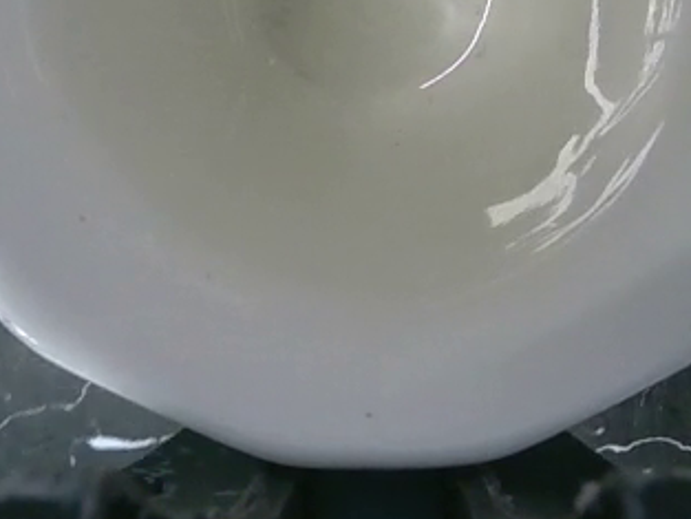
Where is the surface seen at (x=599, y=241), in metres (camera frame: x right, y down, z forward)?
(0.025, -0.002, 0.085)

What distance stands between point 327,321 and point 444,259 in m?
0.015

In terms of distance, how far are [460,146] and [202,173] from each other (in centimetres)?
3.3

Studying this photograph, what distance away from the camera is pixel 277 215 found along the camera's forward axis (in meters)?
0.094

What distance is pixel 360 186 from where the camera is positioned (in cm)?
10.3

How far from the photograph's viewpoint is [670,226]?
3.25 inches

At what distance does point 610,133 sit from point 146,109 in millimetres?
50

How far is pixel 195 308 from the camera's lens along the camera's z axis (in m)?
0.081

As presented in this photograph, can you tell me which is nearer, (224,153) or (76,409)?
(224,153)

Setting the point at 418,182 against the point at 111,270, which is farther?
the point at 418,182

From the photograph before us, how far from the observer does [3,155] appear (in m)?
0.075

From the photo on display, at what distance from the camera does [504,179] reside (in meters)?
0.099

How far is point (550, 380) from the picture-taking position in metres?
0.079

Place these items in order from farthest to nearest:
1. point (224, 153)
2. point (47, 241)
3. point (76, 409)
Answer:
1. point (76, 409)
2. point (224, 153)
3. point (47, 241)

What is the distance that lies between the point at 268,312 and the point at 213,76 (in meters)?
0.035

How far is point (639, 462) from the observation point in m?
0.256

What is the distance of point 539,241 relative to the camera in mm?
88

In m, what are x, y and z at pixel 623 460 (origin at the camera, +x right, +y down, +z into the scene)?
(0.083, 0.060, 0.256)

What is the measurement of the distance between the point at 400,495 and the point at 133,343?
33mm

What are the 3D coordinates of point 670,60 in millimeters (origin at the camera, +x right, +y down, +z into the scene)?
(34, -21, 89)

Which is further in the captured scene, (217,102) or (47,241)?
(217,102)

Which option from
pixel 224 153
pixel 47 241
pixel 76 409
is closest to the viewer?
pixel 47 241
